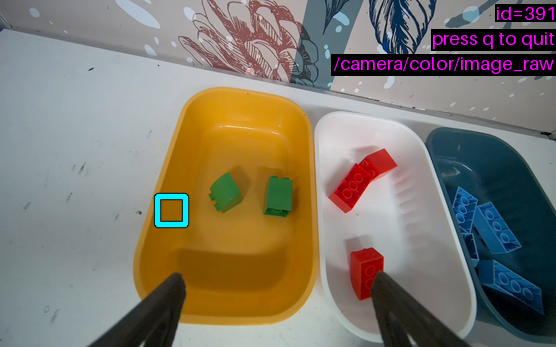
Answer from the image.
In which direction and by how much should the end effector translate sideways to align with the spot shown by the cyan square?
From here, 11 cm to the left.
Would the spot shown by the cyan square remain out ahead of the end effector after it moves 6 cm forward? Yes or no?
Yes.
